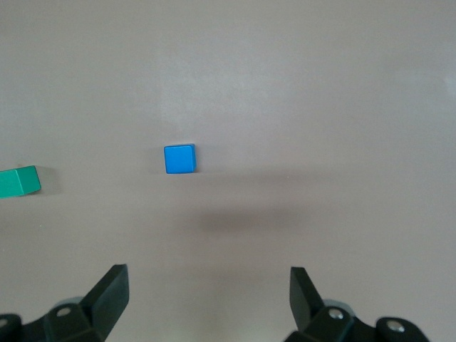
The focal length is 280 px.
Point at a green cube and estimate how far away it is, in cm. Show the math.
Location: (18, 182)
Edges: (16, 169), (21, 195)
Apparent size = √((21 - 16)² + (195 - 169)²) = 26 px
Real size ≈ 5.0 cm
Depth = focal length × real size / apparent size = 280 × 5.0 / 26 = 53.8 cm
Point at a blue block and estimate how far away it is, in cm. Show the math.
Location: (179, 156)
Edges: (164, 160), (195, 158)
Apparent size = √((195 - 164)² + (160 - 158)²) = 31 px
Real size ≈ 5.5 cm
Depth = focal length × real size / apparent size = 280 × 5.5 / 31 = 49.7 cm
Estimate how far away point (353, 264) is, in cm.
58.1
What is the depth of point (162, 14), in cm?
49.9
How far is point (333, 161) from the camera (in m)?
0.545
